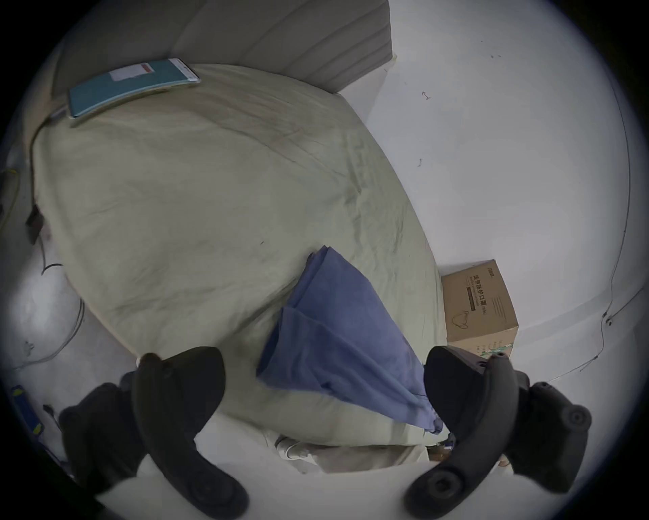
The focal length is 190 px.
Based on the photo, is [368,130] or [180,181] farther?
[368,130]

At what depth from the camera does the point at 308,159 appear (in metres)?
0.268

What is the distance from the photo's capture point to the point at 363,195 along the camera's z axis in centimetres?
40.3

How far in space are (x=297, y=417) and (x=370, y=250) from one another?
0.282 metres

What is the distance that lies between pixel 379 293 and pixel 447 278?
1375mm

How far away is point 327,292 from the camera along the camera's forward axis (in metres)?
0.203

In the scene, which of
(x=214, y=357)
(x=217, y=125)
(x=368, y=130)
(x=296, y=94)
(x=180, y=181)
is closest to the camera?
(x=214, y=357)

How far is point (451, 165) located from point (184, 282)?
4.131 ft

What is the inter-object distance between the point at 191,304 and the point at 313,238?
150 mm

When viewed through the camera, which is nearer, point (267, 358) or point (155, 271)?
point (155, 271)

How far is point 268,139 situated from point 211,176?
11.3 centimetres

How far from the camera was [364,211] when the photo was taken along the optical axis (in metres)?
0.374

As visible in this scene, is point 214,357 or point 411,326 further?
point 411,326

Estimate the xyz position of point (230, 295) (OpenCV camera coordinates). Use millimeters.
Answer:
(-67, 24, 125)

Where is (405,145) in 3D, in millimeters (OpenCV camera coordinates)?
(452, -649, 898)

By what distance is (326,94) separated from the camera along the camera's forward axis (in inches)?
21.25

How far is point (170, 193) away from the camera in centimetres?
10.3

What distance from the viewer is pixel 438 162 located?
889mm

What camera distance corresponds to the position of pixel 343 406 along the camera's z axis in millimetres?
173

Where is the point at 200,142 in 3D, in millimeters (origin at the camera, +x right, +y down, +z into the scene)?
(-113, -108, 129)

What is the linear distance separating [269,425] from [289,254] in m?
0.151

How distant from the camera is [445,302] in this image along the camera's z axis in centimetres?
121.9

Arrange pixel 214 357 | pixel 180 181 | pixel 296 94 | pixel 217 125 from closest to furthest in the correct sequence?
pixel 214 357 < pixel 180 181 < pixel 217 125 < pixel 296 94
